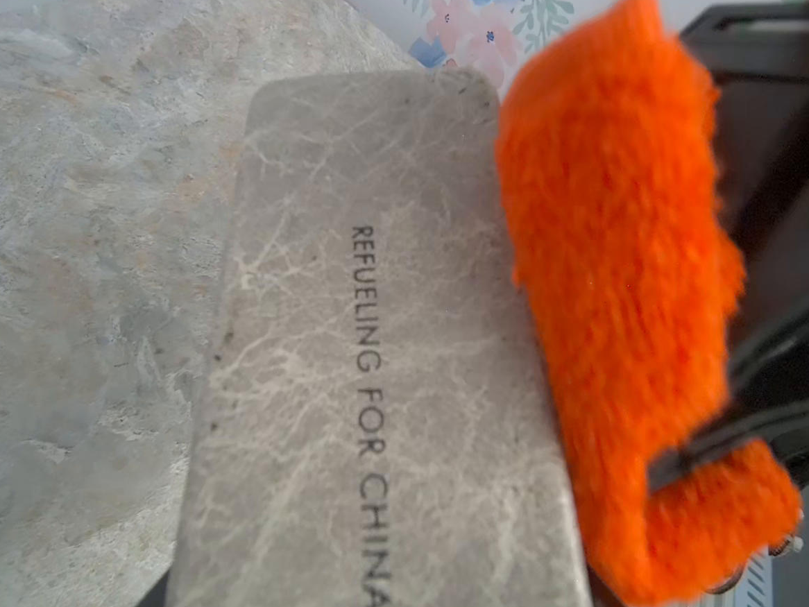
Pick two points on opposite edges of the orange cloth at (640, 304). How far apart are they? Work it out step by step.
Actual size ≈ 9.6 cm
Edges: (583, 25), (700, 592)
Apparent size = sqrt((700 - 583)^2 + (592 - 25)^2) = 579 px
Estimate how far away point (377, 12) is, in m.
0.718
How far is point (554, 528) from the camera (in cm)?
7.5
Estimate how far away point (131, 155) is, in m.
0.390
